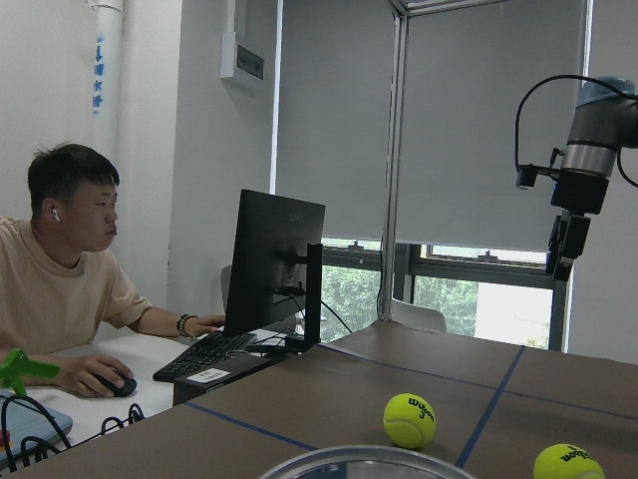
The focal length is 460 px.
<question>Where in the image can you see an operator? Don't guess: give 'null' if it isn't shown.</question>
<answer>(71, 269)</answer>
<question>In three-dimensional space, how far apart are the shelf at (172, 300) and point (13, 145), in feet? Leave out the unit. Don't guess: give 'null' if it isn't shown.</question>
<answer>null</answer>
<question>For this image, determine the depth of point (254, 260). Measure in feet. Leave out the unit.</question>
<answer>3.4</answer>
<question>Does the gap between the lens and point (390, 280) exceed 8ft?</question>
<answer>no</answer>
